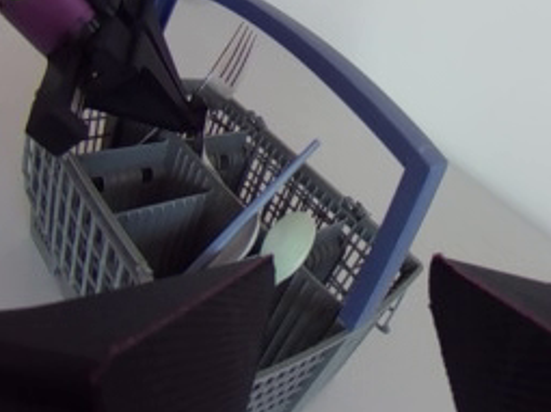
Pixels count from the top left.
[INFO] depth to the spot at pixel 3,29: 0.549 m.
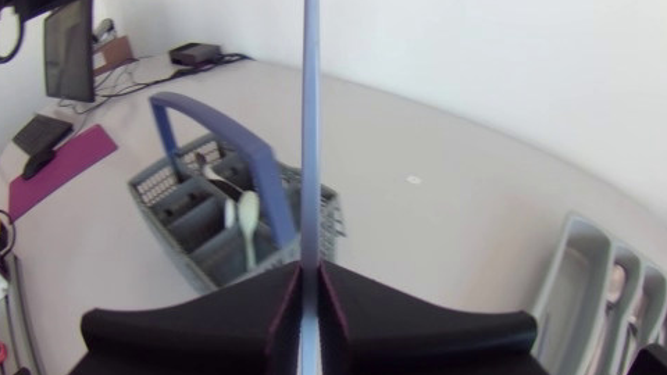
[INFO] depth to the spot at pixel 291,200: 0.332 m.
